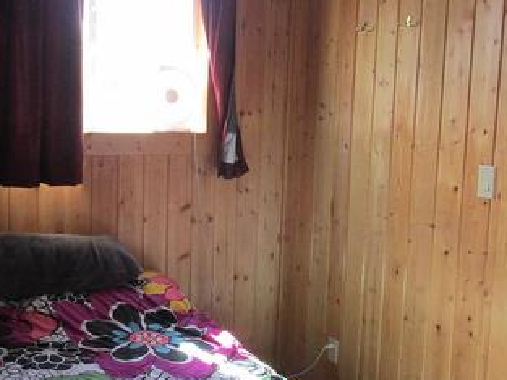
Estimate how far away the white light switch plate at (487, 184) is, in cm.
225.6
